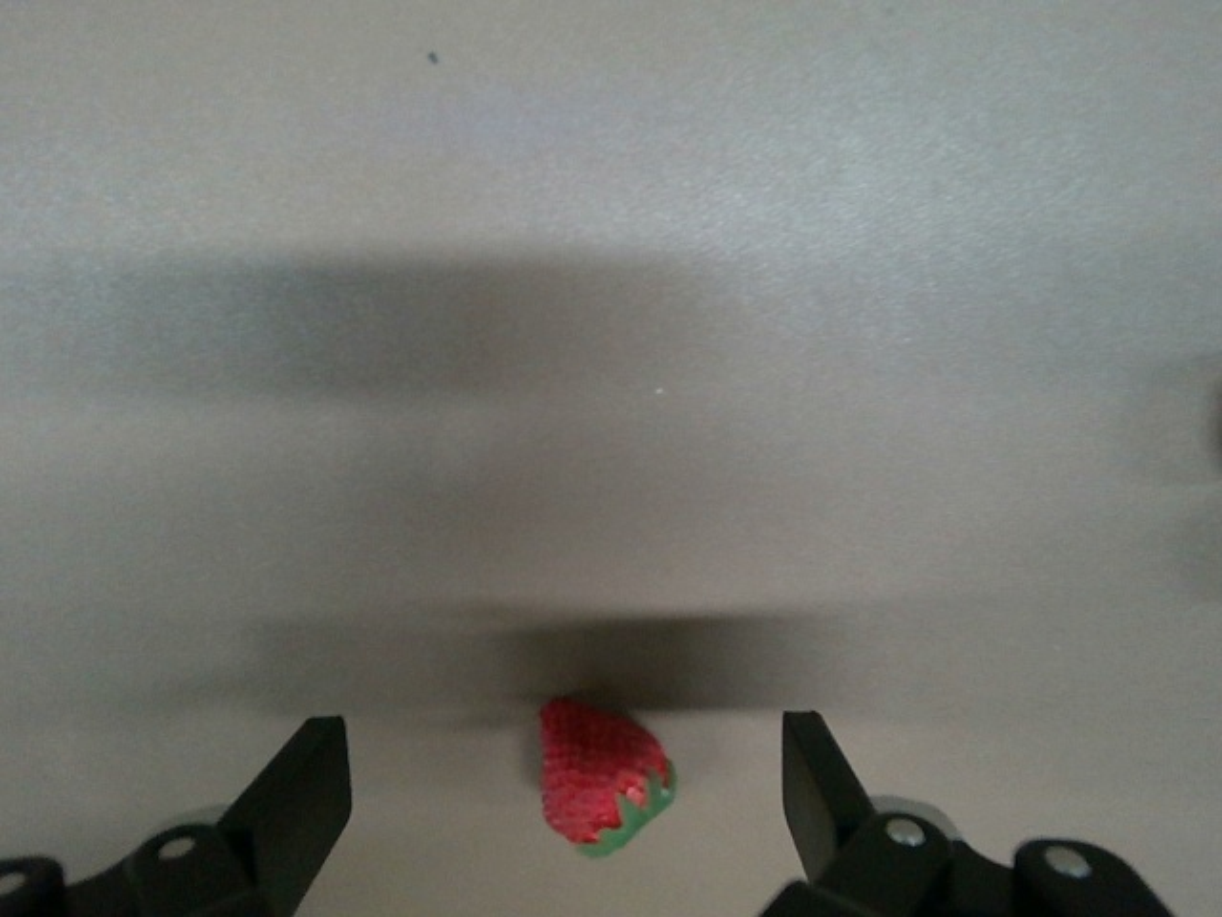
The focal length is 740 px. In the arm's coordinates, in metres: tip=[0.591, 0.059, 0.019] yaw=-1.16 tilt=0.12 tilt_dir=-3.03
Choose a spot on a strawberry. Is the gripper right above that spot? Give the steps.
Strawberry: pixel (608, 774)
Spot straight below the gripper: (576, 671)
Offset right in the picture ≈ 0.009 m
Offset up in the picture ≈ -0.018 m
Picture right, in the arm's axes = (cos(yaw), sin(yaw)) = (cos(-1.16), sin(-1.16)) = (0.399, -0.917)
Picture up, in the arm's axes = (-sin(yaw), cos(yaw)) = (0.917, 0.399)
Move = offset right × picture right + offset up × picture up = 0.009 × (0.399, -0.917) + (-0.018) × (0.917, 0.399) = (-0.013, -0.015) m
Target = tip + move = (0.591, 0.059) + (-0.013, -0.015) = (0.578, 0.044) m
Length of the move = √((-0.013)² + (-0.015)²) = 0.01985 m
Lined up (within 0.02 m)? 0.01985 < 0.02, so yes
